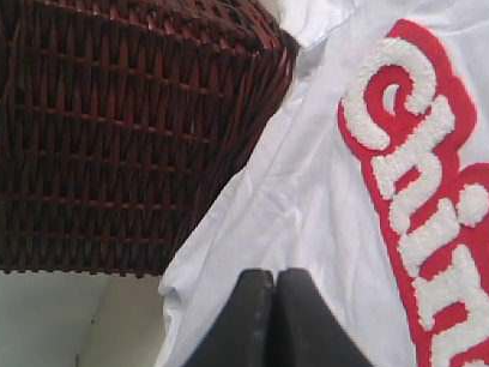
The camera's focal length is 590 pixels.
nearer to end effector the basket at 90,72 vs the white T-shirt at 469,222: white T-shirt
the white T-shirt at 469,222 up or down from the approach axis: down
